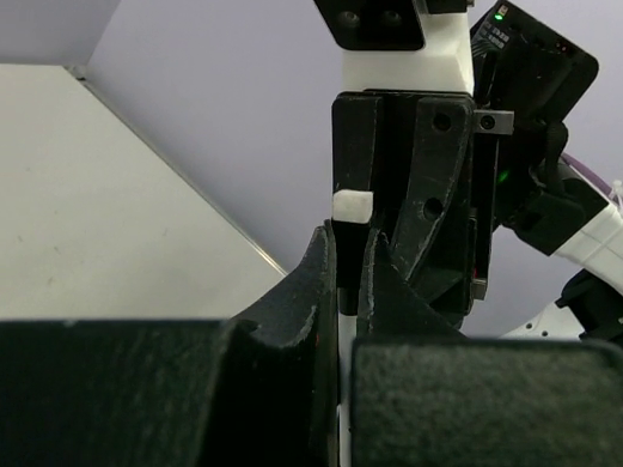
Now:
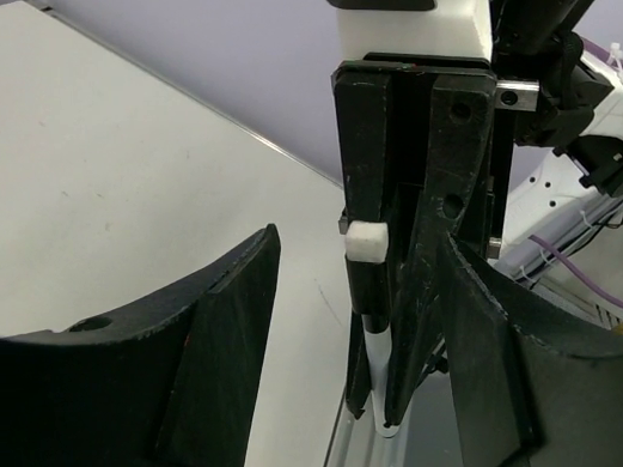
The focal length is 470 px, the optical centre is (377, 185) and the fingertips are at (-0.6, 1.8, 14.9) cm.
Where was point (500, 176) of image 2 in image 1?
[482, 208]
